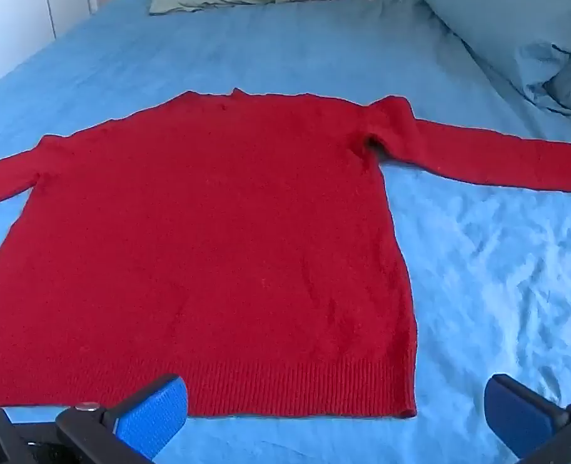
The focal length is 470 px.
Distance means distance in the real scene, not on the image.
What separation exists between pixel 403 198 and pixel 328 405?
0.983 ft

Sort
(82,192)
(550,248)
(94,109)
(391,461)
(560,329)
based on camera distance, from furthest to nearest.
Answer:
(94,109), (82,192), (550,248), (560,329), (391,461)

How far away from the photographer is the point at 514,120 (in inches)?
27.80

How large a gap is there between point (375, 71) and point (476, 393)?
2.450 ft

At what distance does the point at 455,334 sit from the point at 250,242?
22.6cm

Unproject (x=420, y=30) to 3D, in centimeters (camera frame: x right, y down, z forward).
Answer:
(35.8, -56.6, 116.6)

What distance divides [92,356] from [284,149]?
1.251 feet

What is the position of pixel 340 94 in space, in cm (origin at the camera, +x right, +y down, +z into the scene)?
(9.6, -25.2, 82.2)

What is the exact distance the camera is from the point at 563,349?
1.190 ft

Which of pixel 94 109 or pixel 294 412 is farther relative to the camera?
pixel 94 109

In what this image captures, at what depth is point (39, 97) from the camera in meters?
0.986

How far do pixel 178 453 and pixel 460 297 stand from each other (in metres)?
0.296

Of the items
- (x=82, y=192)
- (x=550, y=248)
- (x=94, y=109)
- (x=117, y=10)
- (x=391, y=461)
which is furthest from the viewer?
(x=117, y=10)

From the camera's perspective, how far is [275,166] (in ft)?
1.970

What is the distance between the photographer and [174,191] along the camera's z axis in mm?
577

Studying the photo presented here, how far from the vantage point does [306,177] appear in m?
0.580

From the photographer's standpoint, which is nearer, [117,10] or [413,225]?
[413,225]

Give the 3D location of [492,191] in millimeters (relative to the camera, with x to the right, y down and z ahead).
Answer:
(261, -55, 548)

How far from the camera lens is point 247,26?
1.257m

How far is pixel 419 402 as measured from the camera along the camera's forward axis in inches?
13.40

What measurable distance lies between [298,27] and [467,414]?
114.6cm

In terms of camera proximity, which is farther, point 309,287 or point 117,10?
point 117,10

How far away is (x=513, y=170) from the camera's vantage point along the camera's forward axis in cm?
56.2
